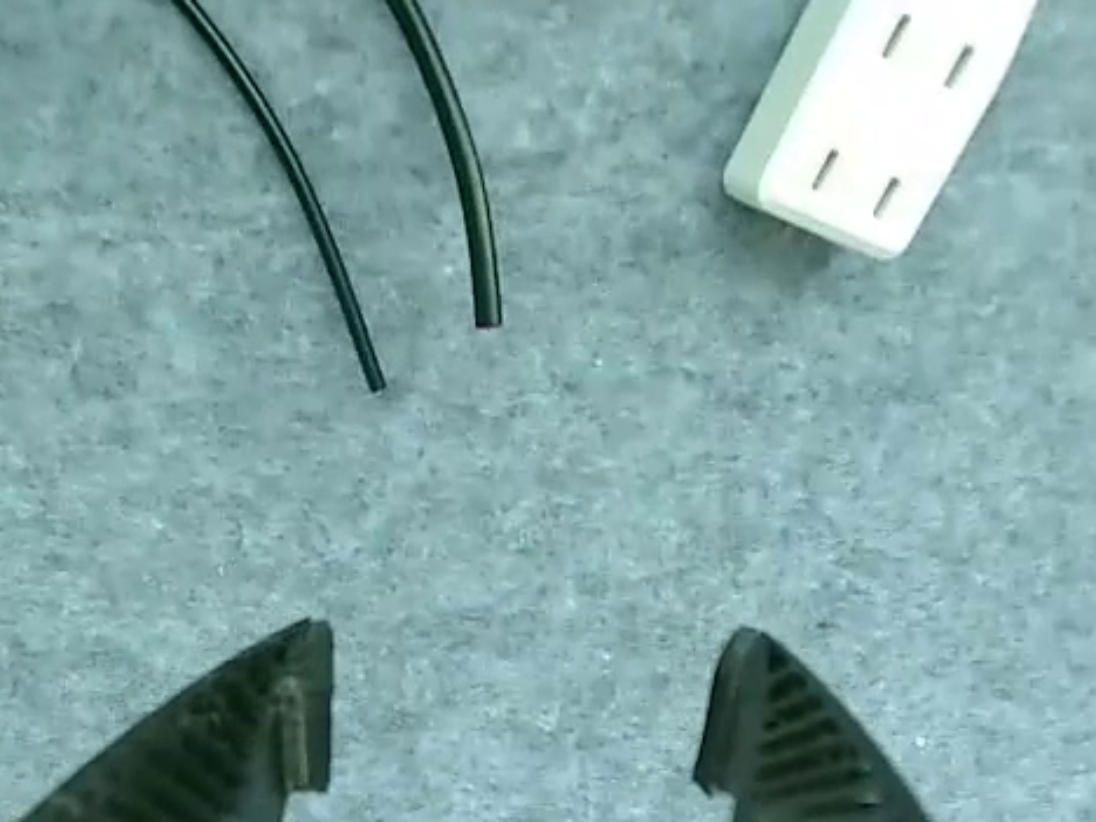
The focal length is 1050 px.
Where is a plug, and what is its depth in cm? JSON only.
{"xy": [909, 31], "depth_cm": 16.6}
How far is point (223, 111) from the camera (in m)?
0.190
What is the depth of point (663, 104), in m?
0.189
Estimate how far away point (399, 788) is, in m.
0.244
